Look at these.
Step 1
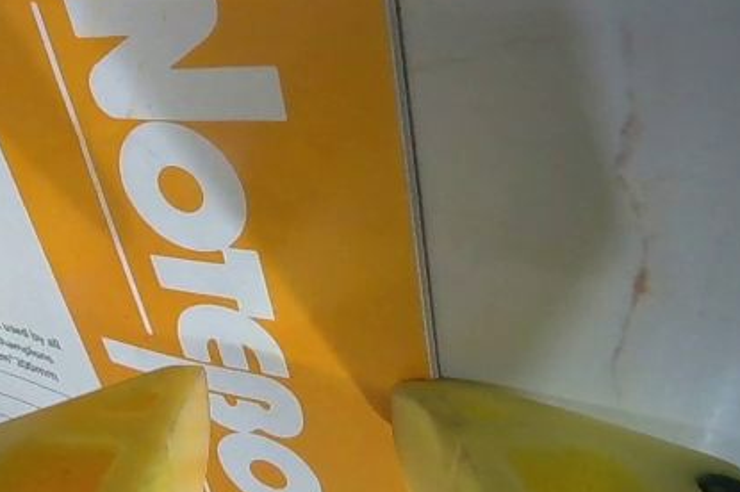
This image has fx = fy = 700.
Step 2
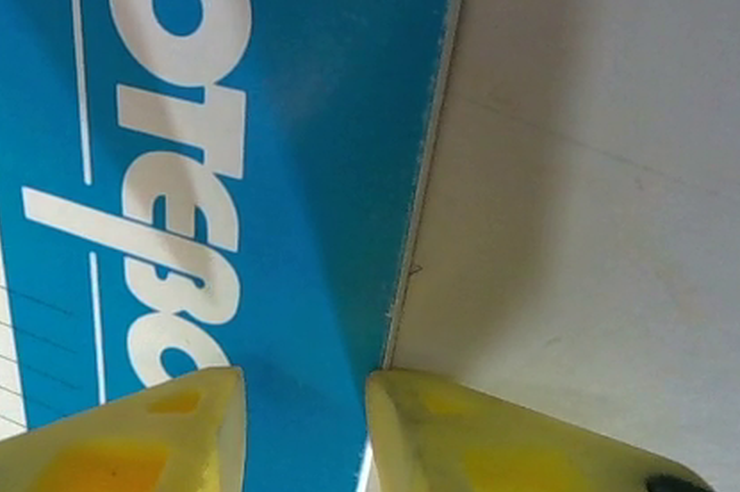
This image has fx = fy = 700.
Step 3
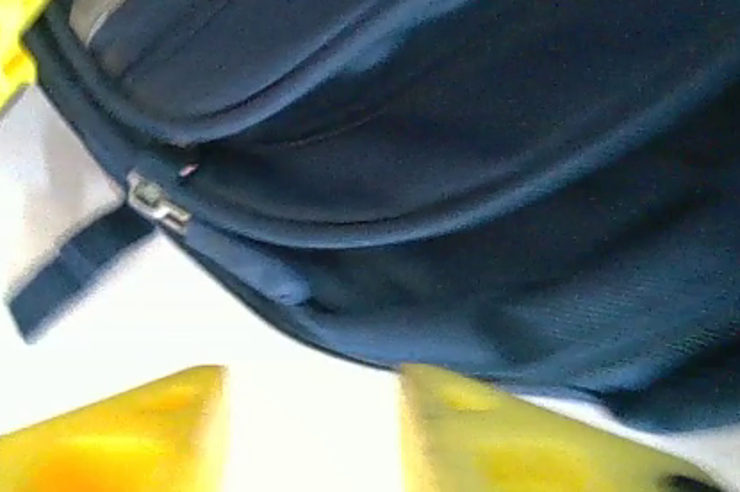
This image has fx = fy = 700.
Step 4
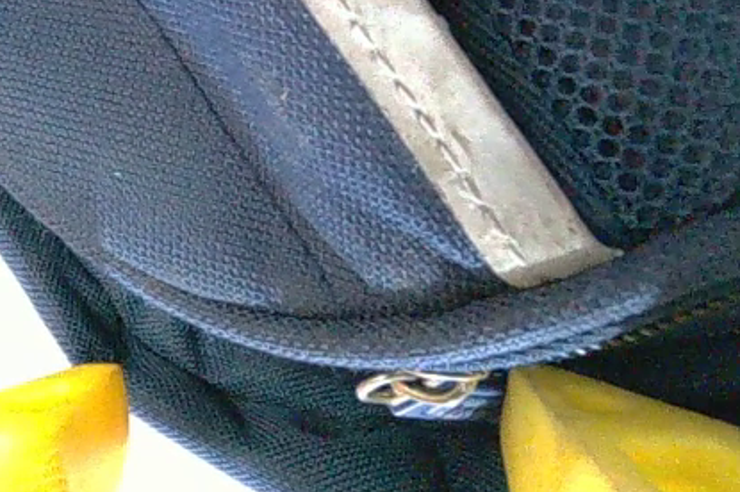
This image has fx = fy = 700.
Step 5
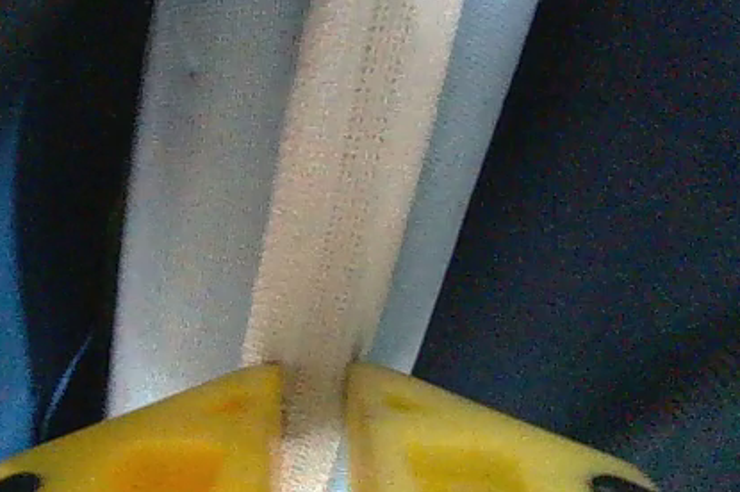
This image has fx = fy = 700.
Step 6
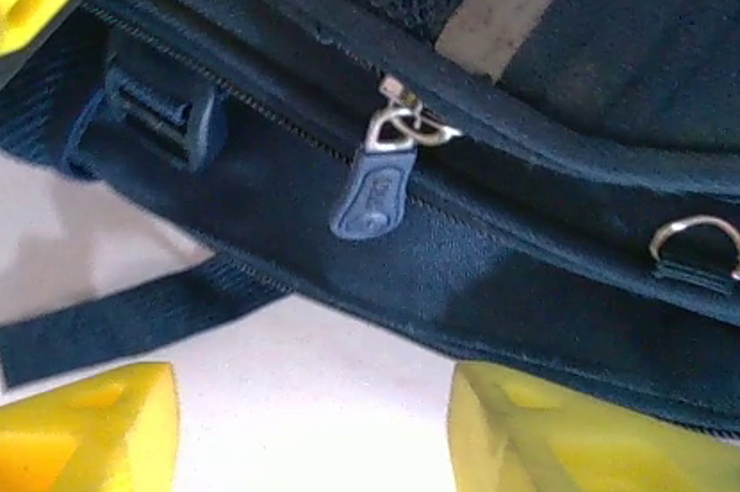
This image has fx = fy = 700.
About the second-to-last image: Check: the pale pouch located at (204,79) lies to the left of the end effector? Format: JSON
{"estimate": true}

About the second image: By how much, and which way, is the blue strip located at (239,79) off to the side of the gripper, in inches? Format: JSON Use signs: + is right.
{"right_in": -0.3}

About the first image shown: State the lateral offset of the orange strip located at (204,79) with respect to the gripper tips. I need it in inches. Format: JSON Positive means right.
{"right_in": -0.5}

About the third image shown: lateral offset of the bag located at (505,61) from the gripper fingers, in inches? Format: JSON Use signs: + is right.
{"right_in": 1.5}

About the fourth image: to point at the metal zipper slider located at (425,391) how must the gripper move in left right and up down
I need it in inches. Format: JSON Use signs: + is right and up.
{"right_in": 0.5, "up_in": 0.3}

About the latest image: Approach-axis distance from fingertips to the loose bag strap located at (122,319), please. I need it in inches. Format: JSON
{"estimate_in": 5.1}

